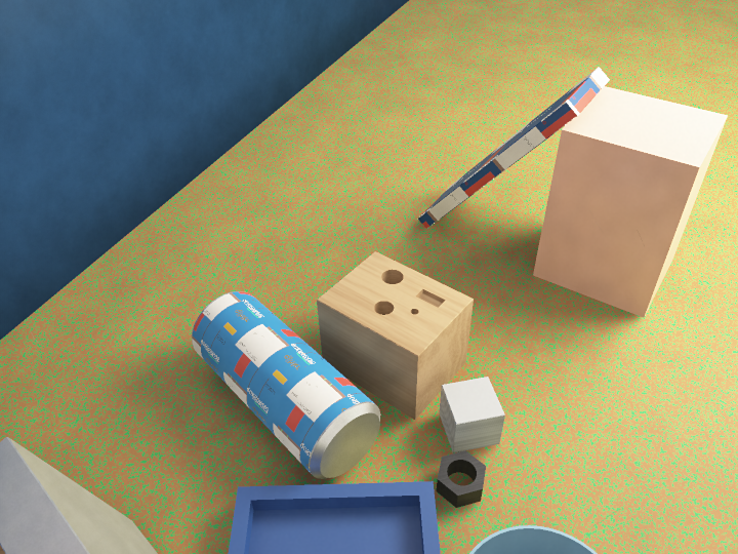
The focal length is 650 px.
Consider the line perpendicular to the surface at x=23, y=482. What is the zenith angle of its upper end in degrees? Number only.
14
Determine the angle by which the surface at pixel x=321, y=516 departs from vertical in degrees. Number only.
90
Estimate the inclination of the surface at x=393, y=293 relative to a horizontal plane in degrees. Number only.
0
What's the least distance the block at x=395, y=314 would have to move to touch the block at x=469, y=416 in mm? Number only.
9
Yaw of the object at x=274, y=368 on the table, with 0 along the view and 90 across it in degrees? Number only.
41
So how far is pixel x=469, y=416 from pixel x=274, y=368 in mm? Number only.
117
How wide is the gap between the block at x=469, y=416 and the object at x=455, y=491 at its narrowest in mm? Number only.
8
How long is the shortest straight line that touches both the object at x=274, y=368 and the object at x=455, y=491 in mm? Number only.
39
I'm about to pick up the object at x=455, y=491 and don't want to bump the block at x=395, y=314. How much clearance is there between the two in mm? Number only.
38
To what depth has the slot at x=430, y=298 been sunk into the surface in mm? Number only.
4
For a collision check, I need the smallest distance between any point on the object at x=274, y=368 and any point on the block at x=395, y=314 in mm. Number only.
13
